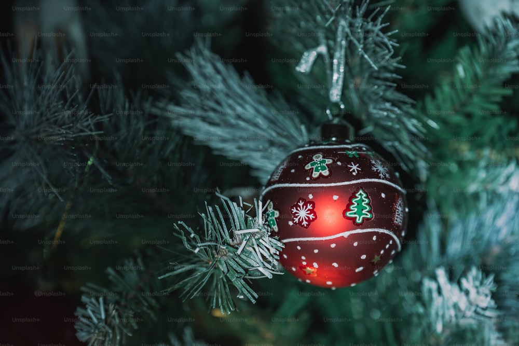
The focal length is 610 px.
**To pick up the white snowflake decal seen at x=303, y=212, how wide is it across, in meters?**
I'd put it at 0.016 meters.

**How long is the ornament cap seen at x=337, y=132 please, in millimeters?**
It's about 20 millimeters long.

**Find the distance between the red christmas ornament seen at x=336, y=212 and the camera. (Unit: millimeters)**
I'd say 319 millimeters.

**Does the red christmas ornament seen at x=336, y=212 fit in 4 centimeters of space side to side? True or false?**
False

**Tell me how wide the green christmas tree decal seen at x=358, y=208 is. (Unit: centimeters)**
About 1.8 centimeters, judging by the image.

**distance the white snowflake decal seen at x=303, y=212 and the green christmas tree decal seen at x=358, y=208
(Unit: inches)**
Somewhere around 1.1 inches.

